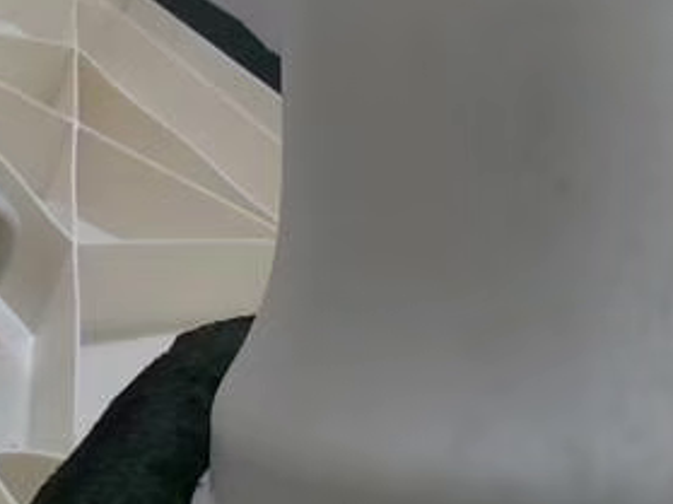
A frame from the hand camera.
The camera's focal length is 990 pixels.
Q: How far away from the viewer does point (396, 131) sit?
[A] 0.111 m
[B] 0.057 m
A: [B] 0.057 m
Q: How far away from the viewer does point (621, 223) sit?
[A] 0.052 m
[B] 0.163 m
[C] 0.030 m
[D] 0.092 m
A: [A] 0.052 m
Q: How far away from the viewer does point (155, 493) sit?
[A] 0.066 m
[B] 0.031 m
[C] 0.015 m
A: [A] 0.066 m
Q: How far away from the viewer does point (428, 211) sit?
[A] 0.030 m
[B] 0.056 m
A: [B] 0.056 m
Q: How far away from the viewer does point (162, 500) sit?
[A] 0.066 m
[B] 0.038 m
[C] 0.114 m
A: [A] 0.066 m
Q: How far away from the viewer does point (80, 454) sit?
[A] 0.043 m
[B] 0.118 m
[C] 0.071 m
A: [C] 0.071 m
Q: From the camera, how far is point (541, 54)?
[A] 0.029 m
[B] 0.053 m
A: [B] 0.053 m
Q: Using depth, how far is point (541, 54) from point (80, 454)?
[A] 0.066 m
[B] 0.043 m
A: [B] 0.043 m
